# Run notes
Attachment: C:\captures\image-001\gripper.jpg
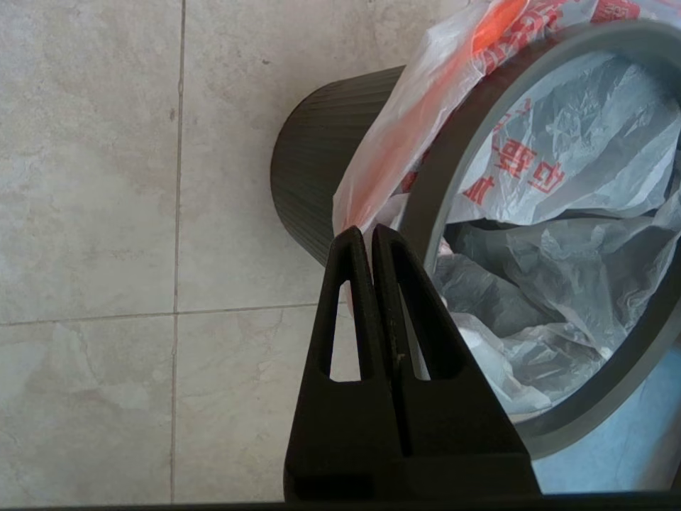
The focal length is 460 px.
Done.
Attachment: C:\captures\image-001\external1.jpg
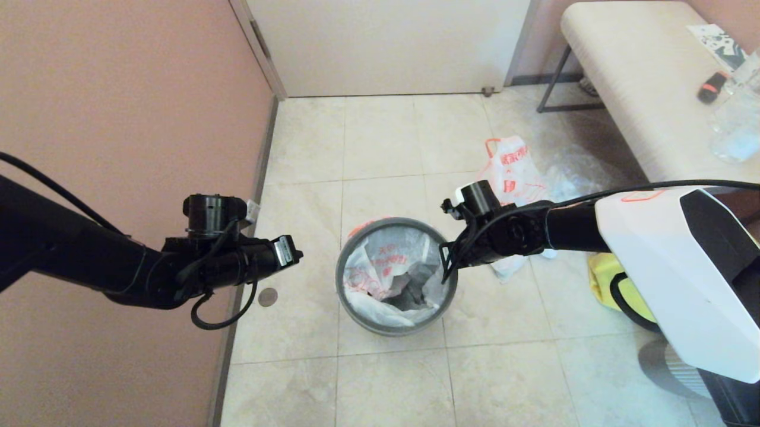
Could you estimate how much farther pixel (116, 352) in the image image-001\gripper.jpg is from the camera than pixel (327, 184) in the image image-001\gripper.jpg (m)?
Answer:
0.117
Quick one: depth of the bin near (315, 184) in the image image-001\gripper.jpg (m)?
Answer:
0.363
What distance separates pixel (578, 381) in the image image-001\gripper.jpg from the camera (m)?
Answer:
0.336
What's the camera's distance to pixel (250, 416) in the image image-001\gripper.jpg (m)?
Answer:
0.543
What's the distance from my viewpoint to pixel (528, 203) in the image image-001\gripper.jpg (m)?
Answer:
0.322
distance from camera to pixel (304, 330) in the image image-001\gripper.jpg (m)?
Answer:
0.549
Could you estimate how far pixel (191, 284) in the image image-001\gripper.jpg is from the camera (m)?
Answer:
0.474
